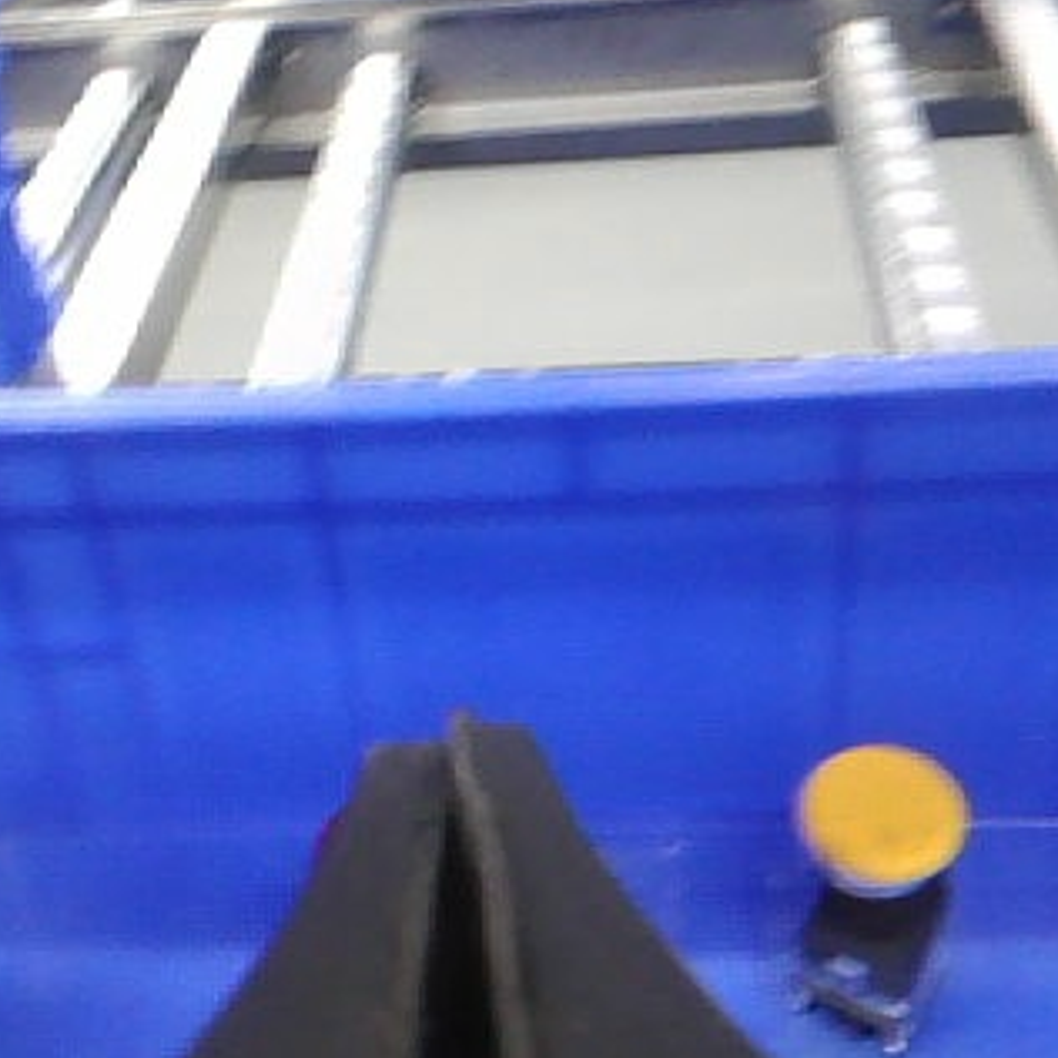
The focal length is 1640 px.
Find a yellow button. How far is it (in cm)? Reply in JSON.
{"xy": [885, 818], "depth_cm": 40.2}
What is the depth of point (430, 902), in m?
0.09
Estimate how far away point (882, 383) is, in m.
0.41
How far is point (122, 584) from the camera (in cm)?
46.5
